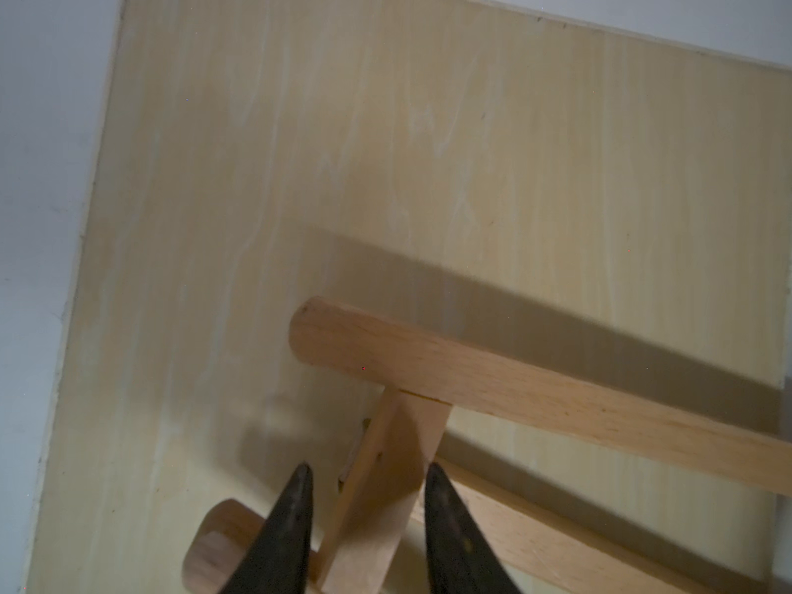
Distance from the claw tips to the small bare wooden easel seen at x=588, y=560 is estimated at 89 millimeters.
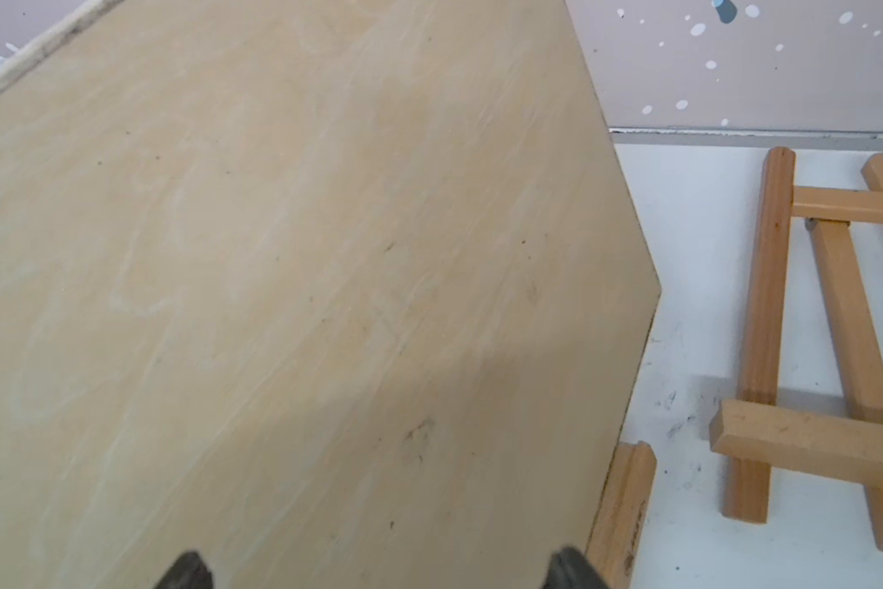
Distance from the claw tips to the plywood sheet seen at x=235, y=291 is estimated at 71 millimeters.
